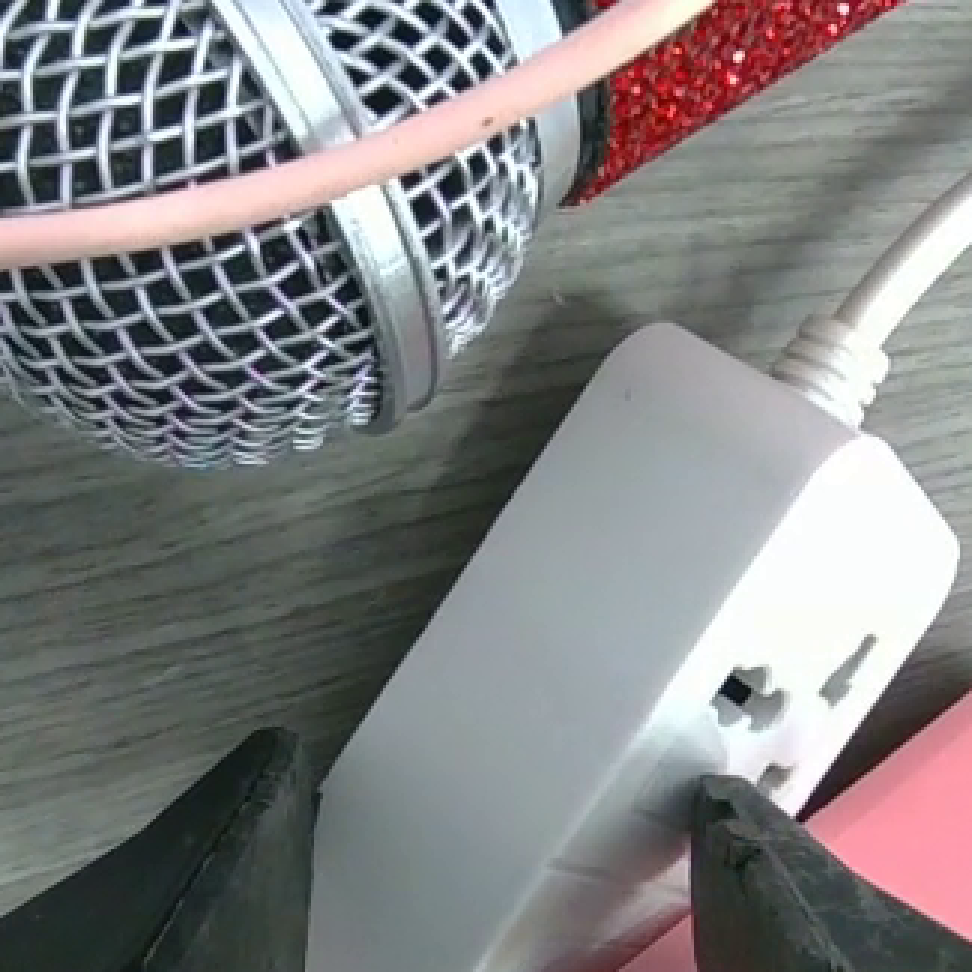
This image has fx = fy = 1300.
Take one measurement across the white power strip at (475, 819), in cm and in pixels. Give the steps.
Real size ≈ 4.2 cm
Edge pixels: (356, 734), (644, 939)
Size in pixels = √((644 − 356)² + (939 − 734)²) = 354 px
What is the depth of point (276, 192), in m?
0.081
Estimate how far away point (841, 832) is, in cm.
18.1
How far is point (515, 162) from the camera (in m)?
0.095
